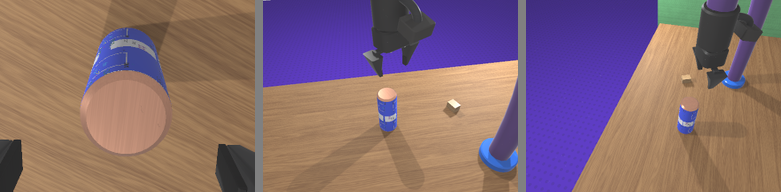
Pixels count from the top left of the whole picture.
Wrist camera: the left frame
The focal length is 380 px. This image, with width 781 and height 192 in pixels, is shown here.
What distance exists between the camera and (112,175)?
0.385m

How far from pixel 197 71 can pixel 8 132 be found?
18.8cm

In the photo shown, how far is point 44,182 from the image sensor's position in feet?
1.273

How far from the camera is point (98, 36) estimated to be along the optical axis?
0.334 m

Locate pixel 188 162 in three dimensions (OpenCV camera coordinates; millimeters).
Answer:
(60, 64, 379)

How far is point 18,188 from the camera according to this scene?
39.0cm

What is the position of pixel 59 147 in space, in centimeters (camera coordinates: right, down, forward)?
(-6.6, 5.0, 37.4)

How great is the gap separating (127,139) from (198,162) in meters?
0.178

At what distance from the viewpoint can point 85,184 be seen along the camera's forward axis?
1.274 ft

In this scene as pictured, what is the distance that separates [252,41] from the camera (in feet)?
1.099

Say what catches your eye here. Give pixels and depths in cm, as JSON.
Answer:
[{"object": "can", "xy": [126, 96], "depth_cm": 21.1}]

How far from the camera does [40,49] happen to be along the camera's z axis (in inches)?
13.32

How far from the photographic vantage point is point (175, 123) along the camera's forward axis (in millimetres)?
364
